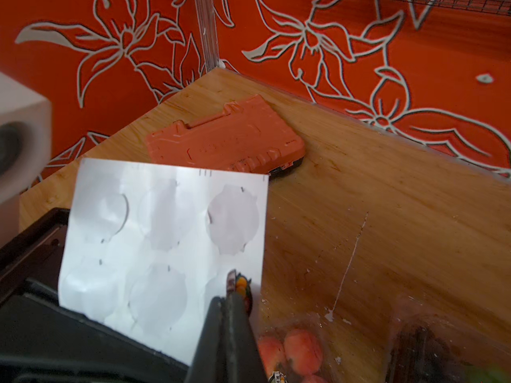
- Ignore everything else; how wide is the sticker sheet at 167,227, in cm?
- 7.4 cm
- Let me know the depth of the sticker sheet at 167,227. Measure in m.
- 0.096 m
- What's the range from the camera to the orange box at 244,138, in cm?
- 51.1 cm
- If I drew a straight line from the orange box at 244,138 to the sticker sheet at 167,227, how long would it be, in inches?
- 16.6 in
